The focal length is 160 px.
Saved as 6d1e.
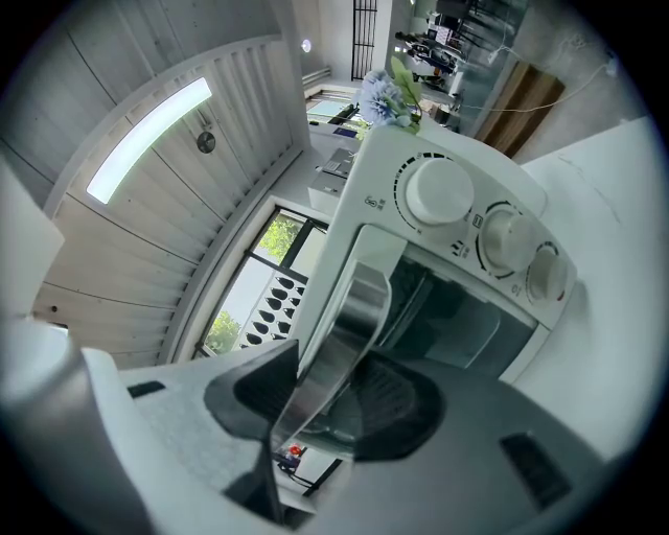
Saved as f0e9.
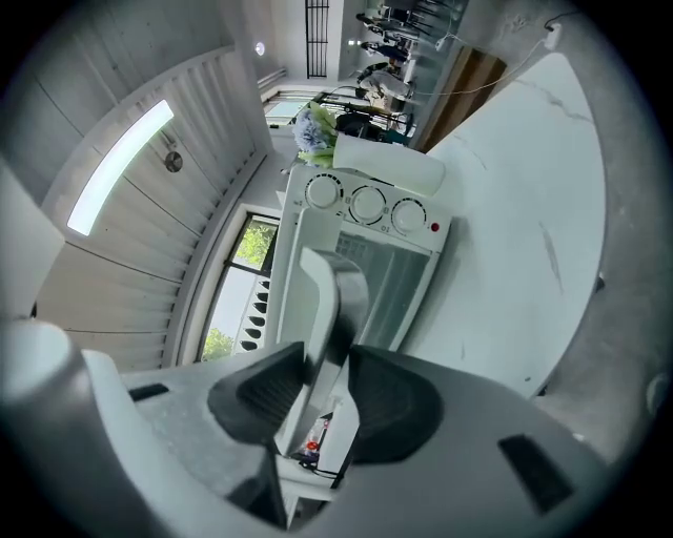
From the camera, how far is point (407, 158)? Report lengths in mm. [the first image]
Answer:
81 millimeters.
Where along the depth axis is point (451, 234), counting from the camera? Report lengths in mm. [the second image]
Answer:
226 millimeters.
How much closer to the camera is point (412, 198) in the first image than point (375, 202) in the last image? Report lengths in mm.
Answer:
117 millimeters.
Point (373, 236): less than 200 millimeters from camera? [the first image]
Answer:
Yes.
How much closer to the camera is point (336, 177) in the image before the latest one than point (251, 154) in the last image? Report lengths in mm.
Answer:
661 millimeters.
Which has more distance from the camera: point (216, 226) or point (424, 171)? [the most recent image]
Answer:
Point (216, 226).
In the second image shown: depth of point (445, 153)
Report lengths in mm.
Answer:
259 millimeters.
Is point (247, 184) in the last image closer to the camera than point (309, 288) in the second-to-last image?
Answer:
No.
